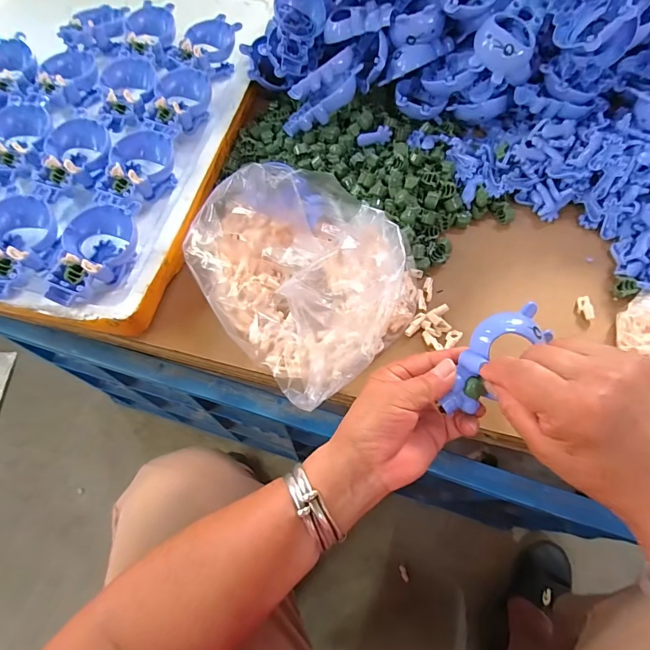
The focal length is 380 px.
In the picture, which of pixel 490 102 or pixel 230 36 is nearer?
pixel 490 102

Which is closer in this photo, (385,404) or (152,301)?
(385,404)

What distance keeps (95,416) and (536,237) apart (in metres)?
0.822

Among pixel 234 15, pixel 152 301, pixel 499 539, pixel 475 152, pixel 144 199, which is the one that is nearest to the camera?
pixel 152 301

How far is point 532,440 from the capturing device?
231 mm

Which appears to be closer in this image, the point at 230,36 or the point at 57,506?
the point at 230,36

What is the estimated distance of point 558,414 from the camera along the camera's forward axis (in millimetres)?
202

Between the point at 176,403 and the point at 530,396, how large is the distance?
1.839ft

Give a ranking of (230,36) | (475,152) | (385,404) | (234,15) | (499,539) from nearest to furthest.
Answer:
(385,404) < (475,152) < (230,36) < (234,15) < (499,539)

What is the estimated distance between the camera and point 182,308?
37.0cm

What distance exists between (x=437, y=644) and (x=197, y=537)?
1.883 ft

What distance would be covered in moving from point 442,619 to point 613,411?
61.8 centimetres

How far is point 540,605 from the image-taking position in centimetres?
58.6

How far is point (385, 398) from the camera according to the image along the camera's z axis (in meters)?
0.265

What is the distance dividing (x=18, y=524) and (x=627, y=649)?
86.4cm

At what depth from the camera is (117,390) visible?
65.9cm

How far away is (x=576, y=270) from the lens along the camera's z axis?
0.394 m

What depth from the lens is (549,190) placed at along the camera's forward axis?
41.0cm

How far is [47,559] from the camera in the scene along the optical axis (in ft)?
2.159

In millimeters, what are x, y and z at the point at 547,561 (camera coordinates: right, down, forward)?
(363, 386, 626)

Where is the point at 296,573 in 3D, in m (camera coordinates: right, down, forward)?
(-0.019, 0.164, 0.255)

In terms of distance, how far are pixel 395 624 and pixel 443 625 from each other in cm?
7.8

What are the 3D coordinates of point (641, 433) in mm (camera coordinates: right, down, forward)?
(163, 56, 197)
